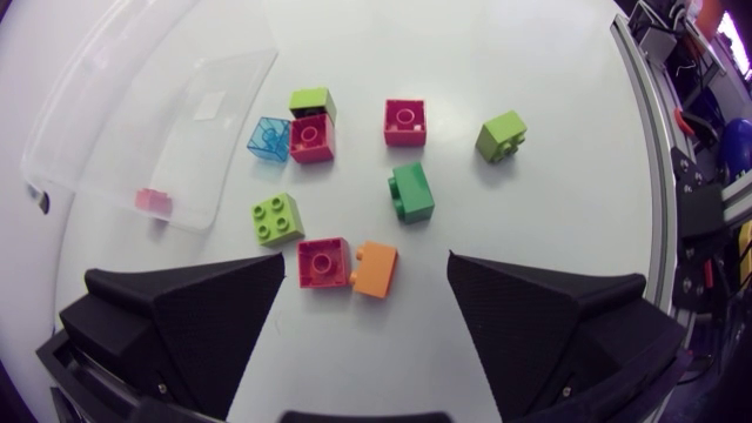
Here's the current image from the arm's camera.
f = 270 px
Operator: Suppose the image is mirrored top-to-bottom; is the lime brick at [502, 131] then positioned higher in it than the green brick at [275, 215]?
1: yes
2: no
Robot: 2: no
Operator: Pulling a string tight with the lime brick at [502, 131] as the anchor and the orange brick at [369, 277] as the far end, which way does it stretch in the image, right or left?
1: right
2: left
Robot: 2: left
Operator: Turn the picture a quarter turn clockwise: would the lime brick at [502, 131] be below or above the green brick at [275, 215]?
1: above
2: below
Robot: 2: below
